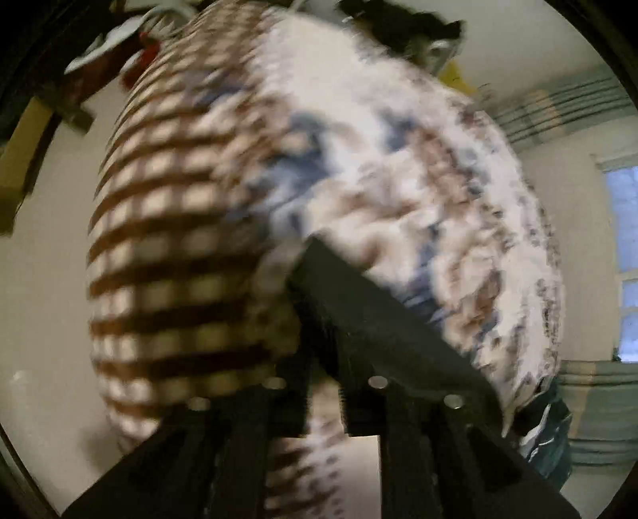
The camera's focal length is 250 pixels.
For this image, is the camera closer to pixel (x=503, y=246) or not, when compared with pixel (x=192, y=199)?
nope
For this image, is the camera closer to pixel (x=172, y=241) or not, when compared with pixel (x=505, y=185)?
yep
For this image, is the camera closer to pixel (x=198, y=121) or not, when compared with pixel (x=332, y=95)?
yep
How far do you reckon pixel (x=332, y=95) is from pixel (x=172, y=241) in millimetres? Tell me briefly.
I get 170 millimetres.
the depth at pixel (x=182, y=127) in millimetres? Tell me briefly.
I'd estimate 110 millimetres.
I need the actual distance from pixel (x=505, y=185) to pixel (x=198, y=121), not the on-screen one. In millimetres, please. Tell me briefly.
Around 562 millimetres, point to point.
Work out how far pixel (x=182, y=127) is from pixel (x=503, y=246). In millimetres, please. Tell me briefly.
Close to 452 millimetres.
